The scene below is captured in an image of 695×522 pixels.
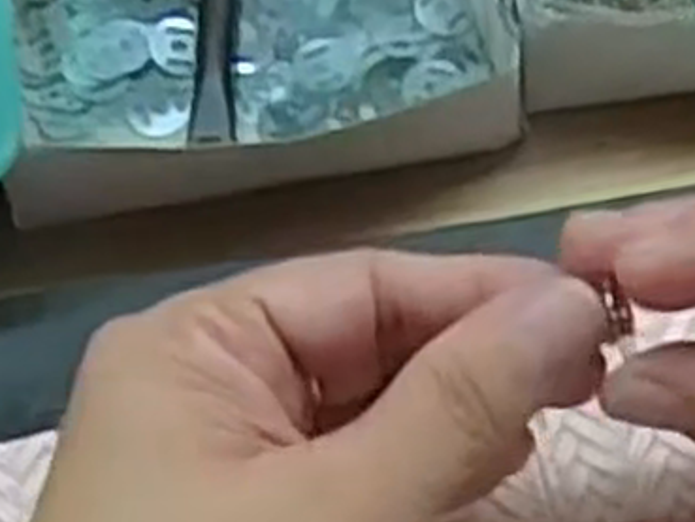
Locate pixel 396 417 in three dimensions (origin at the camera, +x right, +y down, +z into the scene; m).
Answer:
(0.008, 0.024, 0.230)

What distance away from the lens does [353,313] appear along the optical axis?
0.812ft

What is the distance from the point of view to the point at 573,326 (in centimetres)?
23.5

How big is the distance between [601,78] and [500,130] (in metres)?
0.030

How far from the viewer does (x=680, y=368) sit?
235mm

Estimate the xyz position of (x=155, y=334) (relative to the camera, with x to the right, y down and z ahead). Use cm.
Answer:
(-3.1, 1.2, 23.6)

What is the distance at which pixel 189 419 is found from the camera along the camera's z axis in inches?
8.96

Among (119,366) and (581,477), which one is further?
(581,477)

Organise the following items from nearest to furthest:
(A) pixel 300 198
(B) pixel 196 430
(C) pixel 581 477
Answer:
(B) pixel 196 430 → (C) pixel 581 477 → (A) pixel 300 198

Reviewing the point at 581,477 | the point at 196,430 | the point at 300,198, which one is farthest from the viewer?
the point at 300,198

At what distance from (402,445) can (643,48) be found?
0.153 metres

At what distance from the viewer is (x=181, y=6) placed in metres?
0.394

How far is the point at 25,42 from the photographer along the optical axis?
15.51 inches

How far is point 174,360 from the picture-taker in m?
0.233

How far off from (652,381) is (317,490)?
5.7cm

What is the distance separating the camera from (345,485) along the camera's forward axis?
0.222 metres

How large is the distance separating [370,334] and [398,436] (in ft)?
0.086

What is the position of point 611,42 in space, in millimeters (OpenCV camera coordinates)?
(61, -50, 345)

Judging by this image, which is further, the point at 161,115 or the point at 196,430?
the point at 161,115

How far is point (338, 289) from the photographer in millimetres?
247

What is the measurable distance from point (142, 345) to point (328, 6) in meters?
0.182

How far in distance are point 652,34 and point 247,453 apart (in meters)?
0.164

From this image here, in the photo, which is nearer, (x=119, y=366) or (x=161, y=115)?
(x=119, y=366)
